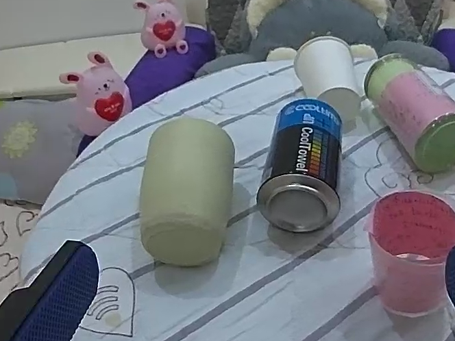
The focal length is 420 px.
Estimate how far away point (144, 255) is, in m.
0.318
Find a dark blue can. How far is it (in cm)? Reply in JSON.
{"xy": [304, 166], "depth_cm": 31.3}
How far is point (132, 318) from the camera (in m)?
0.267
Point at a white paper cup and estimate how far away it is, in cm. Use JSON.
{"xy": [328, 78], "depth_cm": 44.1}
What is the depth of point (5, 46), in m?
1.534
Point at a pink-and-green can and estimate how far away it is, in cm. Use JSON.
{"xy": [419, 121], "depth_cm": 35.9}
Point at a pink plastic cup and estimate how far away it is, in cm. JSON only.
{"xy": [412, 251], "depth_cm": 24.6}
